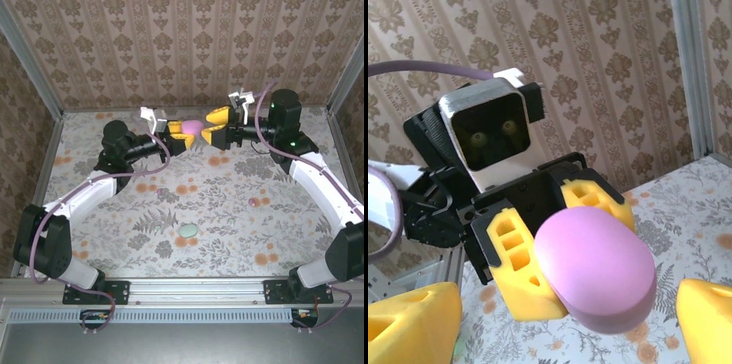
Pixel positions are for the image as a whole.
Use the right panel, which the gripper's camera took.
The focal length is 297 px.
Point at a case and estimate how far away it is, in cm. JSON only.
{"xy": [597, 265], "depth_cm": 11.7}
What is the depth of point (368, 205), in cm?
30.0
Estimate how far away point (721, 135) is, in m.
0.774
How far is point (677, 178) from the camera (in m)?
0.754
